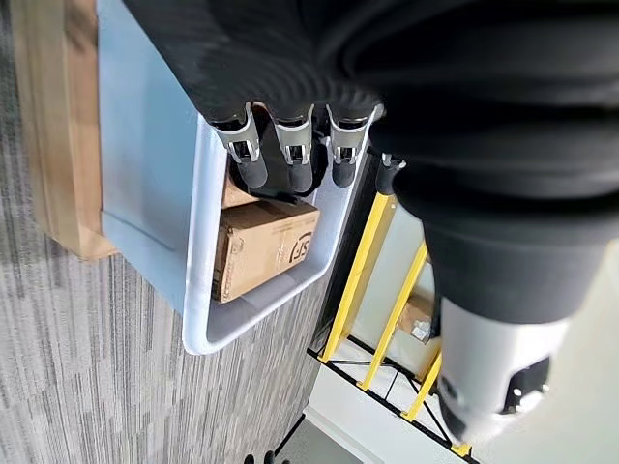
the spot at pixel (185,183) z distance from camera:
35.3 centimeters
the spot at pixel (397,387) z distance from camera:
196.6 centimeters
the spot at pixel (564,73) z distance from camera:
4.1 centimeters
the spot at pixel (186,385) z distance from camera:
107.0 centimeters
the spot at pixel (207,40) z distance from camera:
6.8 centimeters
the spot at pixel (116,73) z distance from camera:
38.9 centimeters
